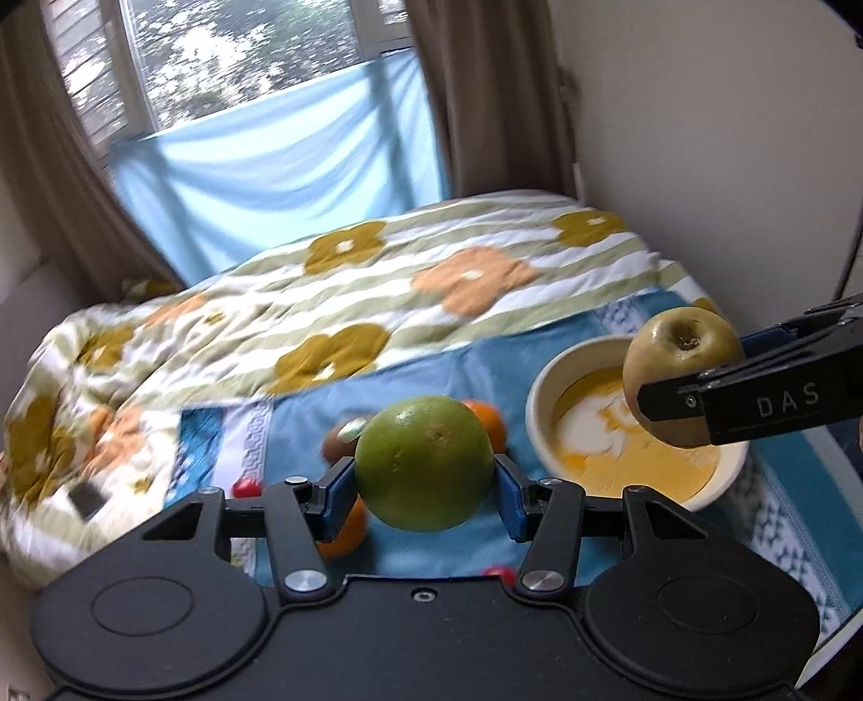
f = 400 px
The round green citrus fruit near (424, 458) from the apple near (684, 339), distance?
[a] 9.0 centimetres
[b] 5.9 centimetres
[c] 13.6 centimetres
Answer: c
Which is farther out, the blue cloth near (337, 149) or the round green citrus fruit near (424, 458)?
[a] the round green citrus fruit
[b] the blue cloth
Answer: b
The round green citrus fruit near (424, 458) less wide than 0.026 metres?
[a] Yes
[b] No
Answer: b
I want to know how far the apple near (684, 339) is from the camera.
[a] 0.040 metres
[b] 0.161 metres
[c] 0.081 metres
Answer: b
